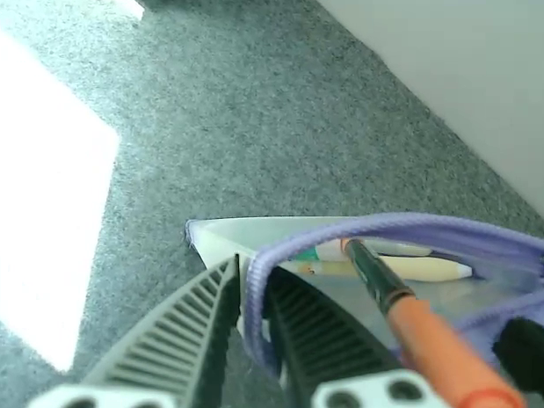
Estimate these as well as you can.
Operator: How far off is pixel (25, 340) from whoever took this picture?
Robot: 9.3 inches
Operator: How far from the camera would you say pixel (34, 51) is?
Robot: 11.8 inches
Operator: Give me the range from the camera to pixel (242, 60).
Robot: 14.7 inches
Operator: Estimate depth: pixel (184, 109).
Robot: 13.1 inches
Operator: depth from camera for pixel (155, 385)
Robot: 3.1 inches
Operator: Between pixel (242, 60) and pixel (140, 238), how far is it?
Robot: 7.7 inches
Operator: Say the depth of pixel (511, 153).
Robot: 17.4 inches
